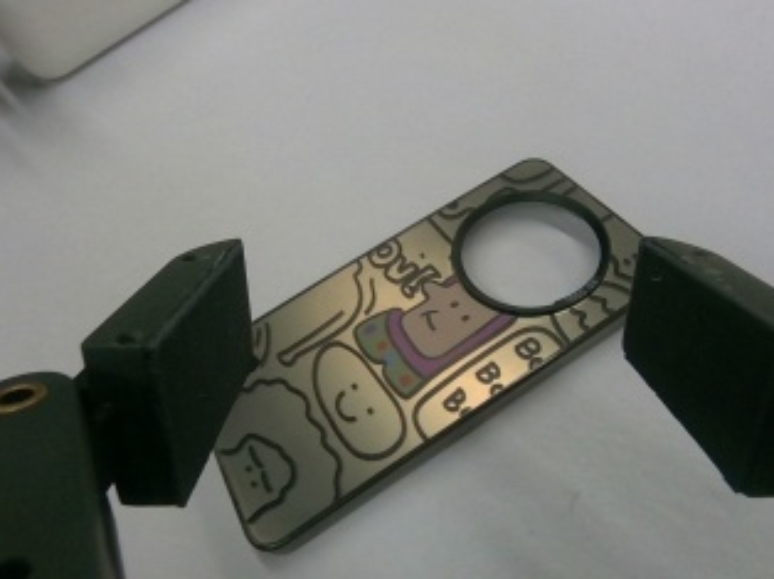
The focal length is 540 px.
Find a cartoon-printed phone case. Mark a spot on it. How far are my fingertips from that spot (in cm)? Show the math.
Where the fingertips would meet: pixel (443, 314), depth ≈ 11.2 cm
Cartoon-printed phone case: pixel (393, 351), depth ≈ 18.1 cm
Forward = object depth - fingertip depth = 18.1 - 11.2 = 6.9 cm
Right of the fingertips ≈ -1.1 cm
Down from the fingertips ≈ 1.6 cm
Total distance = √(forward² + right² + down²) = √(6.9² + (-1.1)² + 1.6²) = 7.2 cm
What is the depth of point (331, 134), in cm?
27.4
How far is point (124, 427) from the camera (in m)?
0.072
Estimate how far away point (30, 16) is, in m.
0.334
